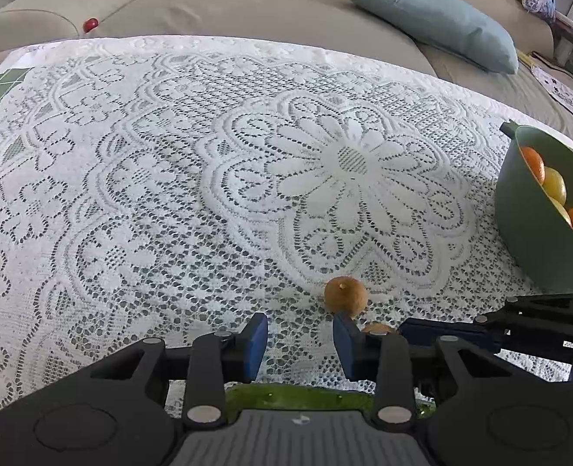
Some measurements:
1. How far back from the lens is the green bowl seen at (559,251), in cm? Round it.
18 centimeters.
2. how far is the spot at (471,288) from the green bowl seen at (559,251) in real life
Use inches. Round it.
3 inches.
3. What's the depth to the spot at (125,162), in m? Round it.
0.24 meters.
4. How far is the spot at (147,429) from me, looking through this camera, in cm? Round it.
5 centimeters.
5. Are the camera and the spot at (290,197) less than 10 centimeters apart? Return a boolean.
False
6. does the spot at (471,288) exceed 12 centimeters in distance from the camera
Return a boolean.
True
